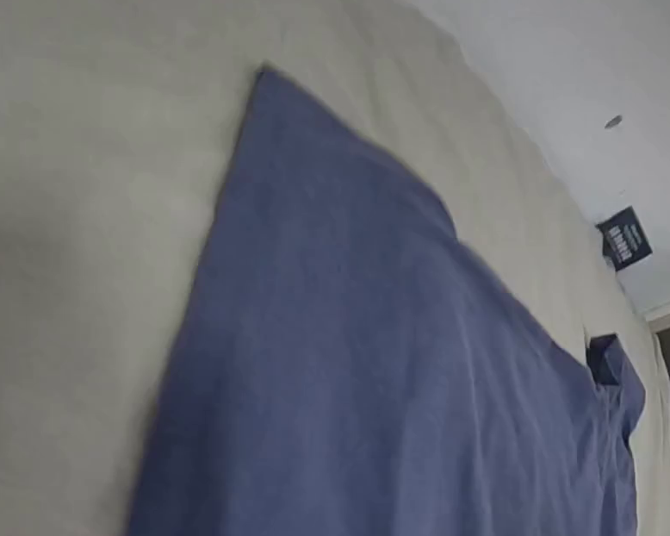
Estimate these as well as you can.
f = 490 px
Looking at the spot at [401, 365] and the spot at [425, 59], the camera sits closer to the spot at [401, 365].
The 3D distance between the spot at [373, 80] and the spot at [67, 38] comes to 10.5 in.
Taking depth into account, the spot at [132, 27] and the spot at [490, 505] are 12.7 in apart.
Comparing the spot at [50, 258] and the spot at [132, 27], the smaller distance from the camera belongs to the spot at [50, 258].
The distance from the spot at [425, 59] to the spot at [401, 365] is 18.5 in.
